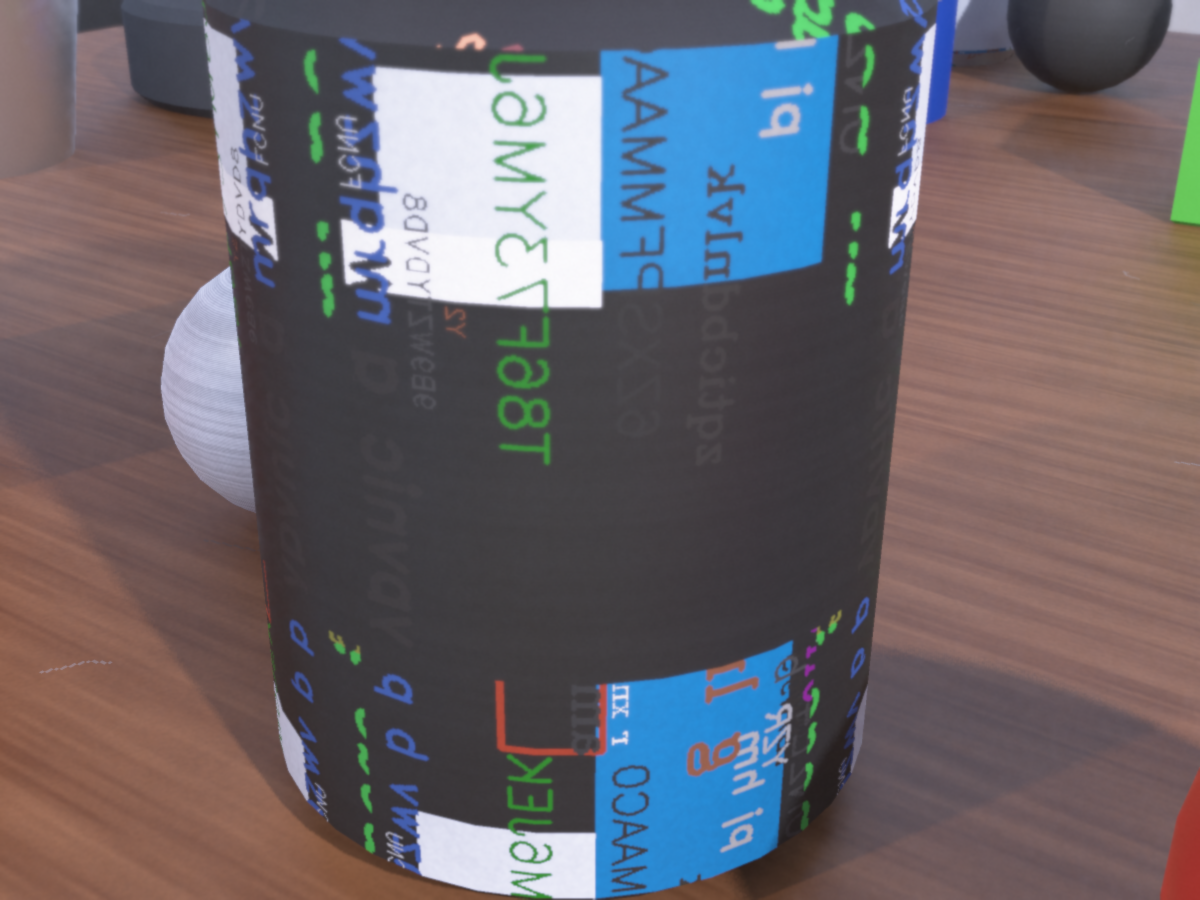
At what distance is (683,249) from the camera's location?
4.85 inches

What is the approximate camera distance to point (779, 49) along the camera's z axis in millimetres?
119

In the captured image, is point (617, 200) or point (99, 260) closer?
point (617, 200)

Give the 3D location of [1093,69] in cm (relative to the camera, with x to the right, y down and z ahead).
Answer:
(17.3, -13.3, 51.6)

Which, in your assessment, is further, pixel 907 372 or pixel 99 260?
pixel 99 260

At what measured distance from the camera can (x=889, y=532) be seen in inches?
9.29

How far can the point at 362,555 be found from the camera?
14.1cm

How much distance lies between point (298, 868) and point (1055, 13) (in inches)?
17.39

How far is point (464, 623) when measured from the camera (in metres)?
0.139

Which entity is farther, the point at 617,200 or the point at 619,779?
the point at 619,779

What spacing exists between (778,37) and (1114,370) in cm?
20.1

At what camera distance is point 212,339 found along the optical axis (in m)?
0.215

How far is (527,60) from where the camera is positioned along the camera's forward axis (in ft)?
0.378

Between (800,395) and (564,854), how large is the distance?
0.053 metres

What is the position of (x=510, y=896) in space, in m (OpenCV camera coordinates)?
(-0.010, 0.048, 0.158)

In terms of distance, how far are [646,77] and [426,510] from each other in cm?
4.4

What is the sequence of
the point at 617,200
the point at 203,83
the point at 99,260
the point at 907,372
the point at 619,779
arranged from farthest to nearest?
1. the point at 203,83
2. the point at 99,260
3. the point at 907,372
4. the point at 619,779
5. the point at 617,200

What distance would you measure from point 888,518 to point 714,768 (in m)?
0.100

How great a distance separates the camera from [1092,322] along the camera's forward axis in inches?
12.73

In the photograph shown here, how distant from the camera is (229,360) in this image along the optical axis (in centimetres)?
21.3

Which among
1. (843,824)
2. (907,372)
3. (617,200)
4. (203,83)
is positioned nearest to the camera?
(617,200)

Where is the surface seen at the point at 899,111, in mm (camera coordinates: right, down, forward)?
(27, -31, 133)

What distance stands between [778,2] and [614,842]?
83 mm
